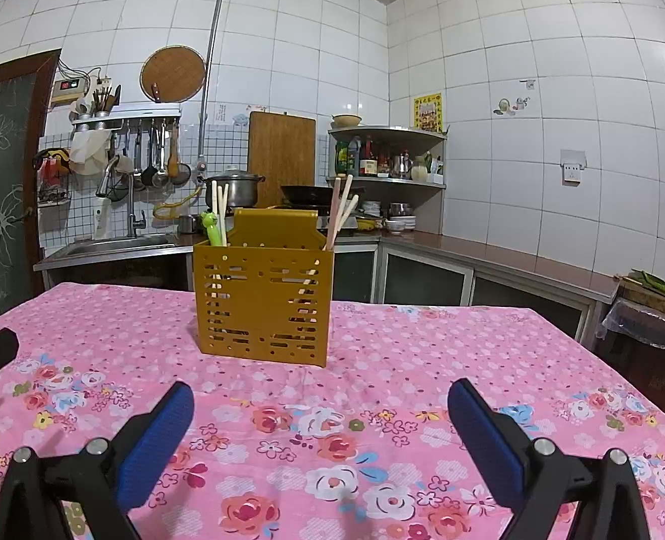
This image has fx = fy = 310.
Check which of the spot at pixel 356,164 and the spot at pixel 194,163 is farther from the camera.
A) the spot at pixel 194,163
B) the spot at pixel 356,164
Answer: B
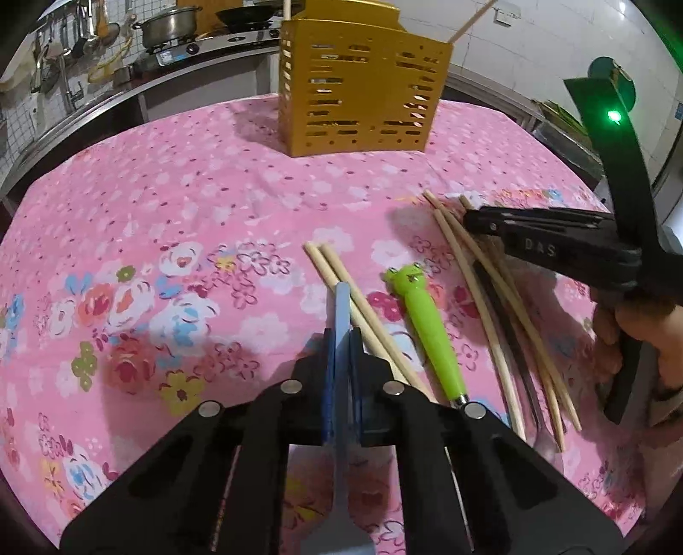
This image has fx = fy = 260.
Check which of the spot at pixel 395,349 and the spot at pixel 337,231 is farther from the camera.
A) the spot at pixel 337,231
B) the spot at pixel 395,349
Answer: A
